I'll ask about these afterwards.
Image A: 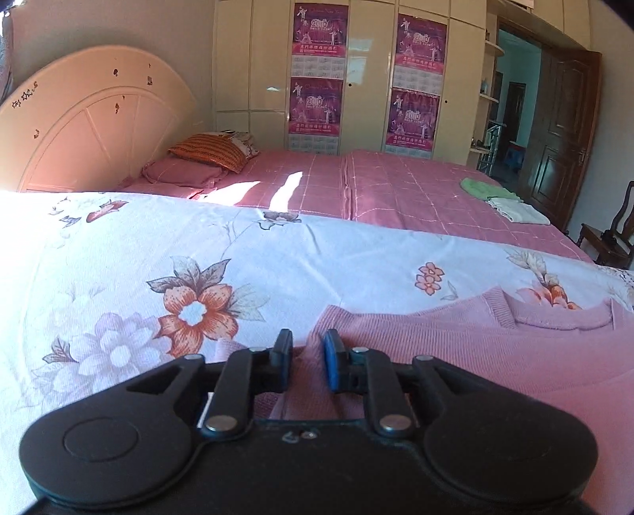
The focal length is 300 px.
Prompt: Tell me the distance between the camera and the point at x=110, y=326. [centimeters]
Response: 15.6 cm

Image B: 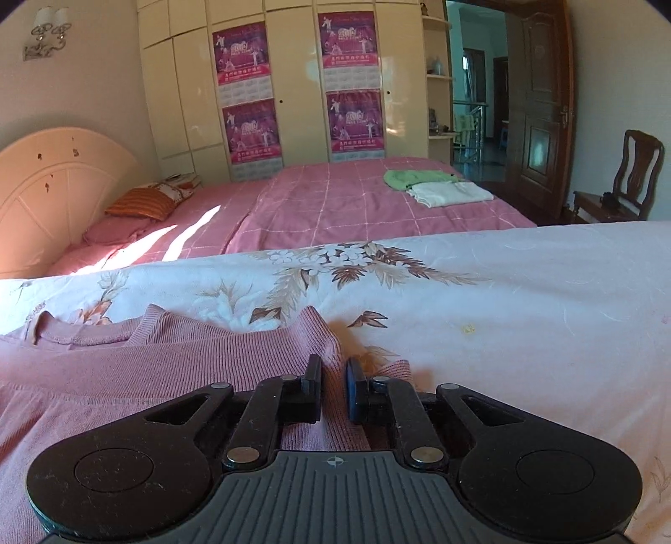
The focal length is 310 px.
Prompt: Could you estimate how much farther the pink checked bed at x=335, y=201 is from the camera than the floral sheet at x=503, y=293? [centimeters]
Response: 89.3 cm

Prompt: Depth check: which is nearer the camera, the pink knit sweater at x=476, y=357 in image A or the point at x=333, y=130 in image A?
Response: The pink knit sweater at x=476, y=357 in image A

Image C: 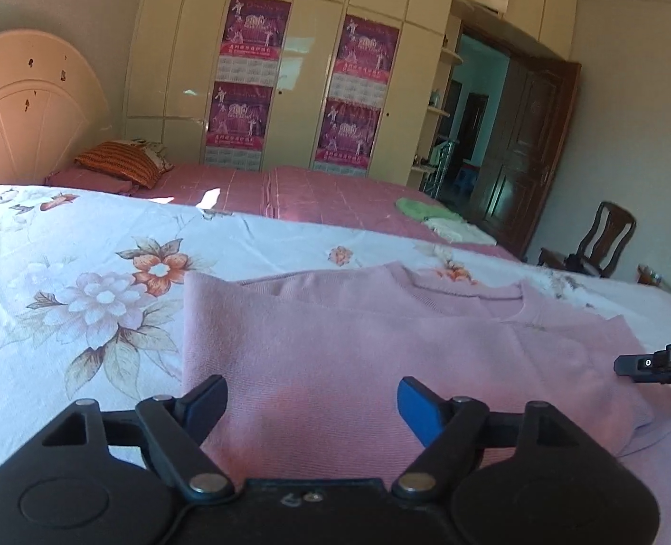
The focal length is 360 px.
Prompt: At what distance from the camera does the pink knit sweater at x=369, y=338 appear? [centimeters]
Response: 23.6 cm

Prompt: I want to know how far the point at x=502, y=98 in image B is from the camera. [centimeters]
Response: 416.2 cm

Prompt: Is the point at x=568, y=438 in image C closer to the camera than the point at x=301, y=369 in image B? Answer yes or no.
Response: Yes

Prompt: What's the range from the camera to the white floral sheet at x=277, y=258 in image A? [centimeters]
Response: 22.5 cm

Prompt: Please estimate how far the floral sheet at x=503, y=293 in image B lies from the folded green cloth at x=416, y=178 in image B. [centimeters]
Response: 112.8 cm

